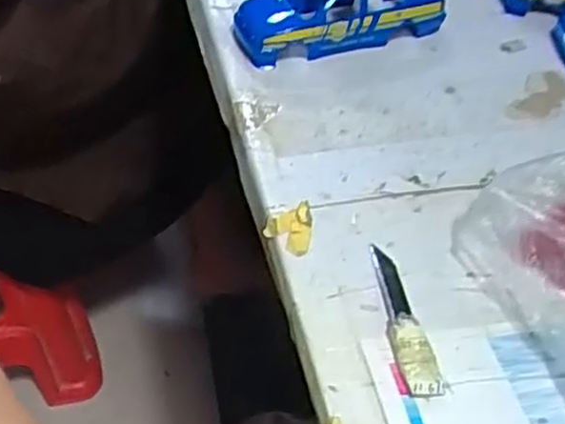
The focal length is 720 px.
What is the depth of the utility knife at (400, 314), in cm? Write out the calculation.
Edges: (370, 245), (431, 396)
Physical span across the view ≈ 7.2 cm
Span in pixels = sqrt((431 - 370)^2 + (396 - 245)^2) = 163 px
Distance = focal length * physical span / span in pixels = 720 * 7.2 / 163 = 31.8 cm
